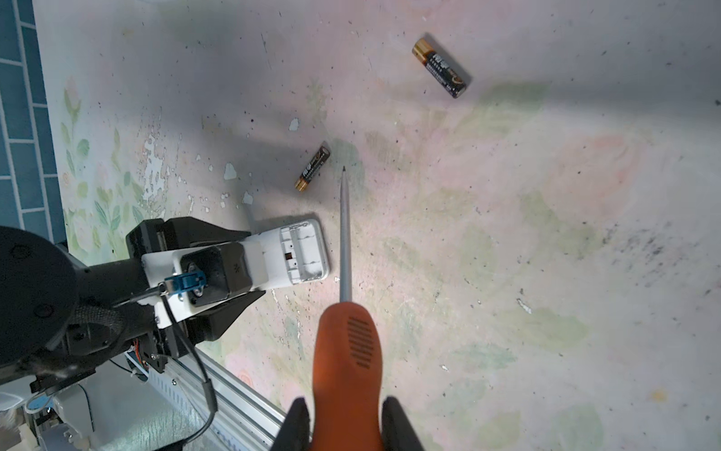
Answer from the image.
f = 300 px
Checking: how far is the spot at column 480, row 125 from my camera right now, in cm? About 21.1 centimeters
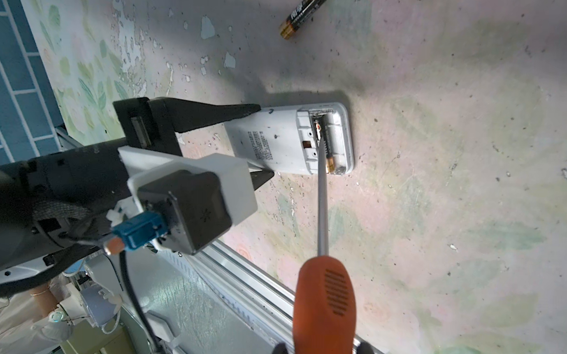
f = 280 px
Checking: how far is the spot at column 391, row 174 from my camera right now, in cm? About 20.2 centimeters
